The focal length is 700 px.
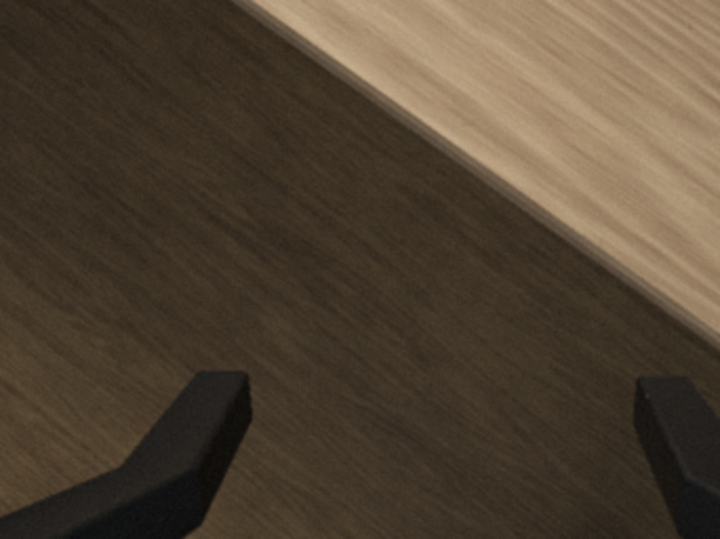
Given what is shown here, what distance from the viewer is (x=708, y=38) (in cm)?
20.0

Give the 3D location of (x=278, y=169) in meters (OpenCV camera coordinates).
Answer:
(-0.110, -0.144, 0.988)

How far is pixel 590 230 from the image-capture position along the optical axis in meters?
0.208

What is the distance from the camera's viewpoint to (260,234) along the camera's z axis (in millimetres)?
996

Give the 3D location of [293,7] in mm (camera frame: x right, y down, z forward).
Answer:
(-21, -86, 222)

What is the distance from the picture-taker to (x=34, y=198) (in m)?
1.051

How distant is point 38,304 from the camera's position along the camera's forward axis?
3.460 ft

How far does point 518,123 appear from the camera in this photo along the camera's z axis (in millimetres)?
211

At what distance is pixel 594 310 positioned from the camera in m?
0.920

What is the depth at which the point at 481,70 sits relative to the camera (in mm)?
212

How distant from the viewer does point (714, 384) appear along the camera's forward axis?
0.896 meters
